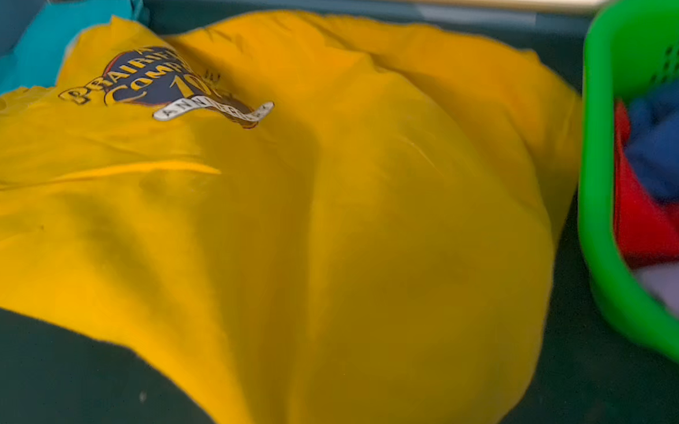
Q1. Which is farther out, the red t-shirt at 677,229 or the spot at pixel 425,56?
A1. spot at pixel 425,56

Q2. The spot at pixel 53,374 vs the spot at pixel 598,239: how much deeper into the scene is the first? Measure in inches. Just the number.
A2. 3.4

Q3. How far is the spot at pixel 556,99 from me, looking through this camera? Measure in inches. Just the number.
A3. 13.5

